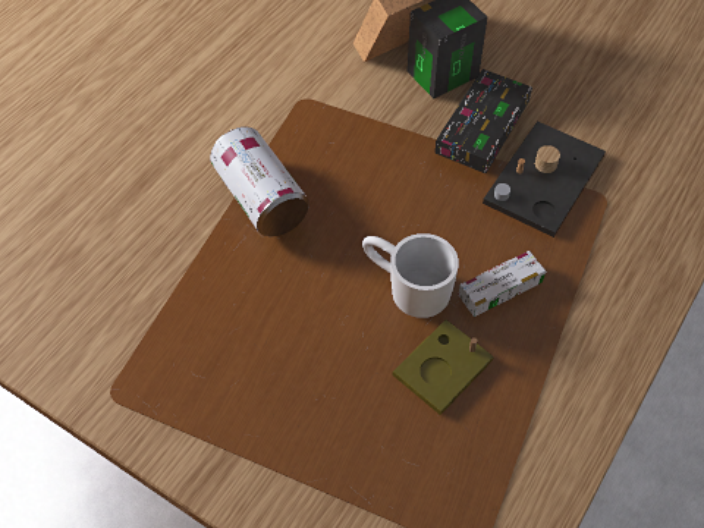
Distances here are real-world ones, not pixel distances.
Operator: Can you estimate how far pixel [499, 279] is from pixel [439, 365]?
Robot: 4.6 inches
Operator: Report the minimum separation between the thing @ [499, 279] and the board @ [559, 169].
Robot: 1.8 inches
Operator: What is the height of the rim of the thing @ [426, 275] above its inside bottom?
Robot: 2.3 inches
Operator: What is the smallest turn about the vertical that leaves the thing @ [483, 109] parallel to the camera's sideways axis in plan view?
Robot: 61°
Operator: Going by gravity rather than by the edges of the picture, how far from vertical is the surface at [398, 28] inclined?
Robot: 24°
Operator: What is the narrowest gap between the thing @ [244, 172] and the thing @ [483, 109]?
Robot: 7.0 inches
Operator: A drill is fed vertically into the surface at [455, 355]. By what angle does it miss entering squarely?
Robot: 1°
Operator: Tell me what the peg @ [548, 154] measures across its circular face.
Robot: 1.0 inches
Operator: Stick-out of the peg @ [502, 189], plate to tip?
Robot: 0.4 inches
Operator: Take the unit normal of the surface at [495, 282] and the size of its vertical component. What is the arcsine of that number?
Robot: 90°
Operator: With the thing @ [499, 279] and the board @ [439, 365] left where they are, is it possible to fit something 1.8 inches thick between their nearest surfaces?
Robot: no
